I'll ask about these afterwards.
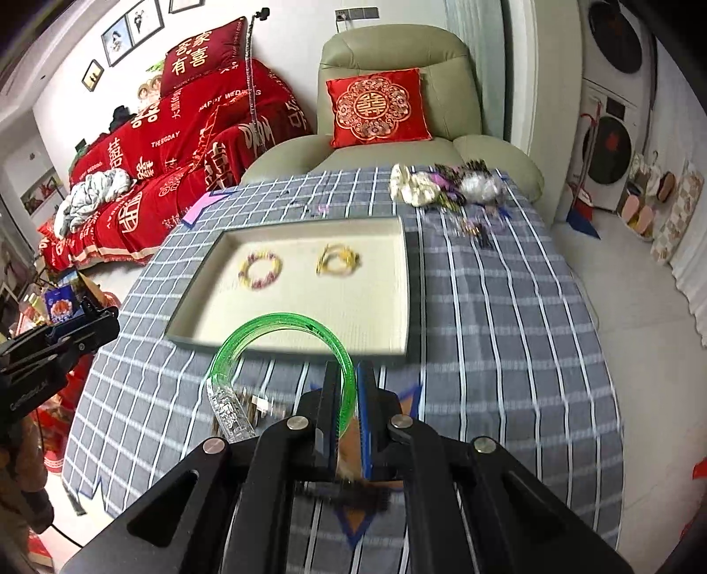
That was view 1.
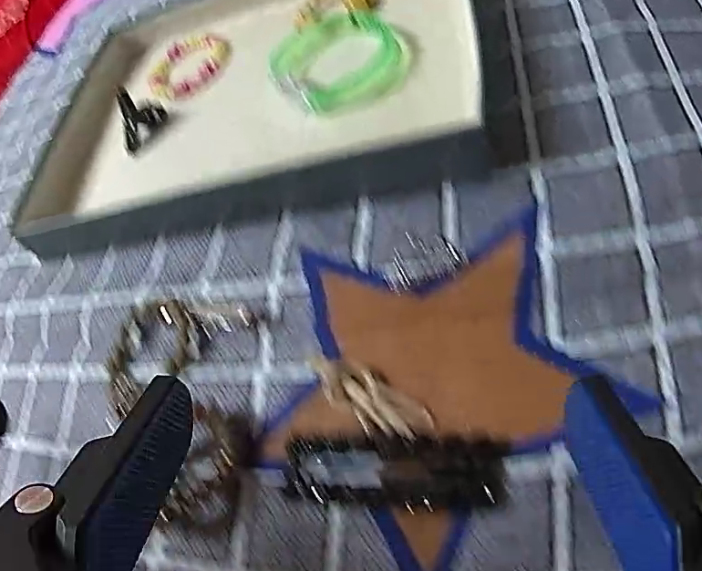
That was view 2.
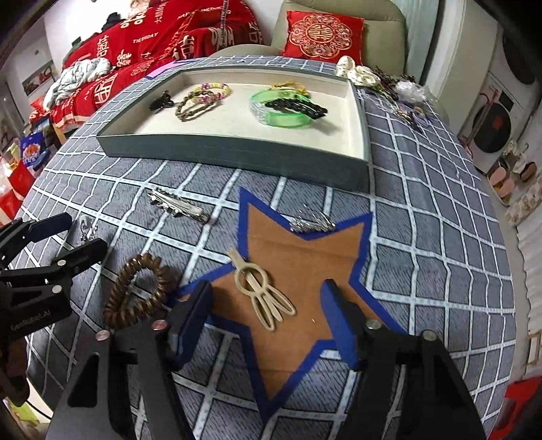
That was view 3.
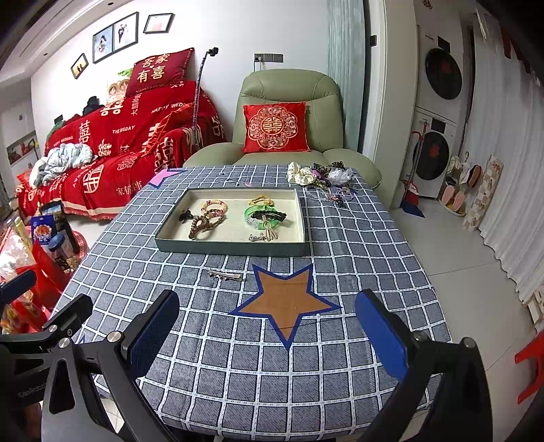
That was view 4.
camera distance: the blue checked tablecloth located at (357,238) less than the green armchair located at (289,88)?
Yes
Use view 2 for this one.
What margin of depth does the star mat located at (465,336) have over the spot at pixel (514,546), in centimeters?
4.3 cm
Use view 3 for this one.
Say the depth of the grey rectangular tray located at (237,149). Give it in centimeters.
15.3 cm
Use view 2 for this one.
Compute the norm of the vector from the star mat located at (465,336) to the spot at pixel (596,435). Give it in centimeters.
11.1 cm
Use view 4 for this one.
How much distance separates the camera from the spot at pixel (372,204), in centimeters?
53.0 cm
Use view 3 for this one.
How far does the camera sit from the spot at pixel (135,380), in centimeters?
8.9 cm
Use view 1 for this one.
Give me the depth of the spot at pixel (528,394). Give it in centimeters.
21.1 cm
